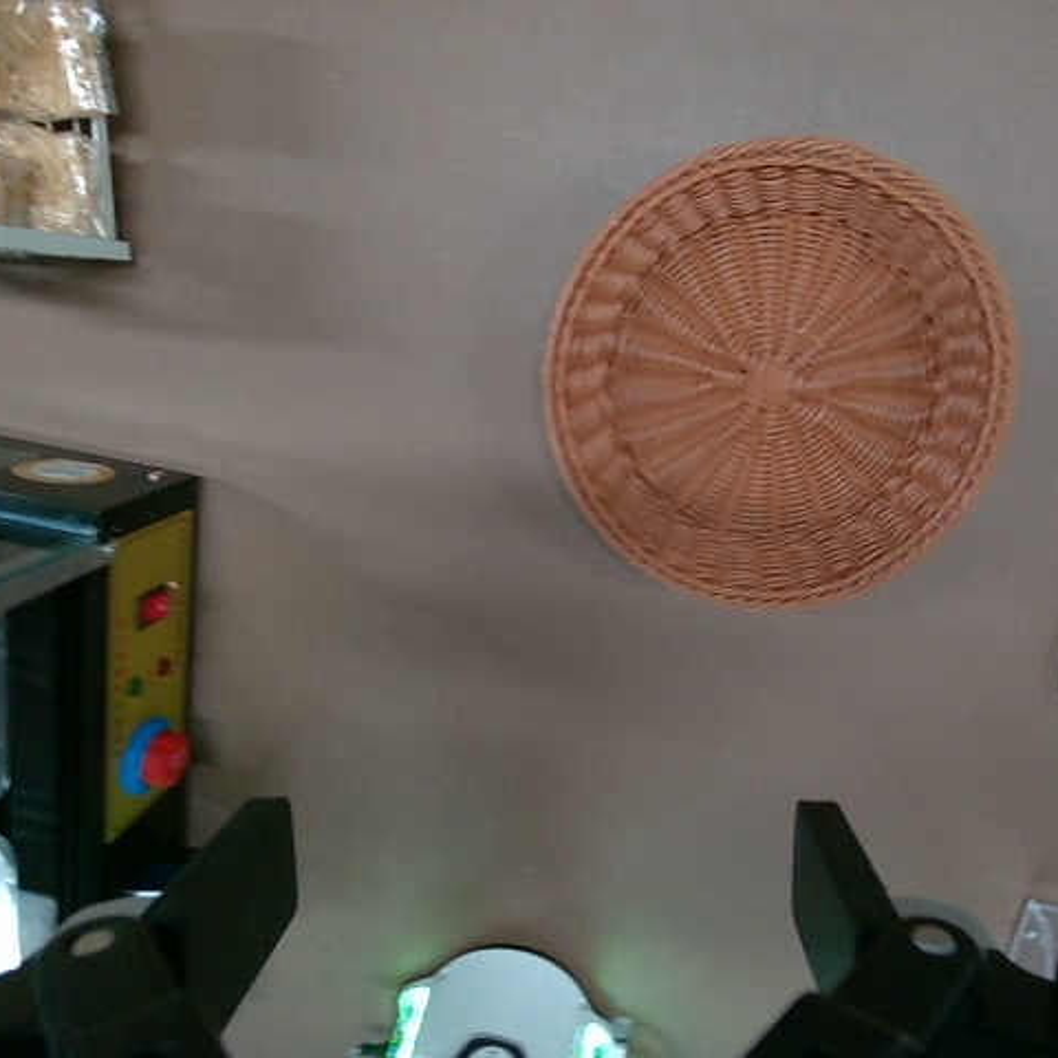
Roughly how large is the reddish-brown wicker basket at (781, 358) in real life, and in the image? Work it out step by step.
Physical span ≈ 29.0 cm
Edges: (545, 373), (1015, 373)
Span in the image = 1015 − 545 = 470 px
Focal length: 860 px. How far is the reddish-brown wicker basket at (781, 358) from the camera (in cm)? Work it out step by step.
Depth = focal length × physical span / span in the image = 860 × 29.0 / 470 = 53.1 cm
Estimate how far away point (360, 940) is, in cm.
74.6
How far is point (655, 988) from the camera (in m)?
0.733
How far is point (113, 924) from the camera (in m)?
0.109
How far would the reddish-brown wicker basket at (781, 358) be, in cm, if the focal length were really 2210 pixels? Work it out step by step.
Depth = focal length × physical span / span in the image = 2210 × 29.0 / 470 = 136.4 cm
